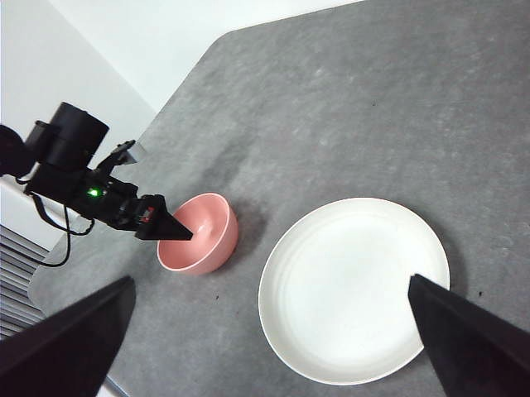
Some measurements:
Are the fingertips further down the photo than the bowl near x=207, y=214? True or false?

True.

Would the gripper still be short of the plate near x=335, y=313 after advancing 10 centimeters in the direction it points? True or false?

True

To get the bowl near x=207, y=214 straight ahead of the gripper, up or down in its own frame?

To aim directly at the bowl near x=207, y=214, the end effector must shift, in its own frame, down.

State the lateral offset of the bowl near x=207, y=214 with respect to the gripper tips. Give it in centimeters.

Roughly 9.6 centimeters left for the bowl near x=207, y=214.

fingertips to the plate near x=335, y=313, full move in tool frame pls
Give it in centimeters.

It's 6.6 centimeters right, 18.1 centimeters down and 21.3 centimeters forward.

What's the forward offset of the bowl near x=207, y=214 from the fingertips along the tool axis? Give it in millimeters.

That'd be 408 millimeters.

